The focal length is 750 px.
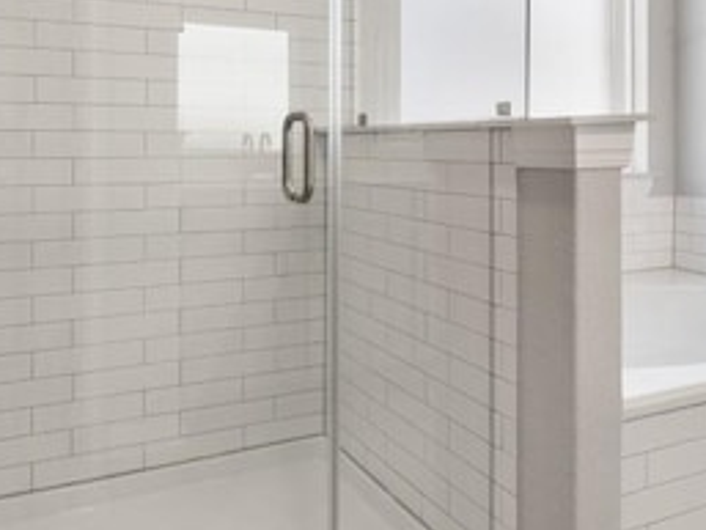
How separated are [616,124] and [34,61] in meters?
1.33

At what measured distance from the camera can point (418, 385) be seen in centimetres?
183

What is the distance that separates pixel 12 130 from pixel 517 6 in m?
1.50

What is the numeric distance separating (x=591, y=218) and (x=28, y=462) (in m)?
1.45

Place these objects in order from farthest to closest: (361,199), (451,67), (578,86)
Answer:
(578,86)
(451,67)
(361,199)

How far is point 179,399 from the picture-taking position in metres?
2.08

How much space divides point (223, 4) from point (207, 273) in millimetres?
716

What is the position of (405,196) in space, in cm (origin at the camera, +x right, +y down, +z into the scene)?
(12, -17, 178)

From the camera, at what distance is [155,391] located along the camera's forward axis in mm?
2051

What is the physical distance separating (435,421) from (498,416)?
211 mm

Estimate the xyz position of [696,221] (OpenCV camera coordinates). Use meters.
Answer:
(1.35, -0.19, 2.99)

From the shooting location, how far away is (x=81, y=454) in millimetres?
1980

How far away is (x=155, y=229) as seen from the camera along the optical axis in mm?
1964

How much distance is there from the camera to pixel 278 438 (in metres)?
2.00

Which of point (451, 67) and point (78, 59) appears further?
point (451, 67)

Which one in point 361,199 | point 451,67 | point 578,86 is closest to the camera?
point 361,199

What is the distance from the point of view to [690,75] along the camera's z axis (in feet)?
9.62

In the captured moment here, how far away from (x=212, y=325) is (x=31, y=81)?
0.79m

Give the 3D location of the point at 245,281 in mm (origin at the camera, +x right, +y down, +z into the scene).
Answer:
(-288, 29, 2010)

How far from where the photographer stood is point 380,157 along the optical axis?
1.79m

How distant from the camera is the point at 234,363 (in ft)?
6.76

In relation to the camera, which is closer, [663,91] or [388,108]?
[388,108]

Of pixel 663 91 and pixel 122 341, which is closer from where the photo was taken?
pixel 122 341
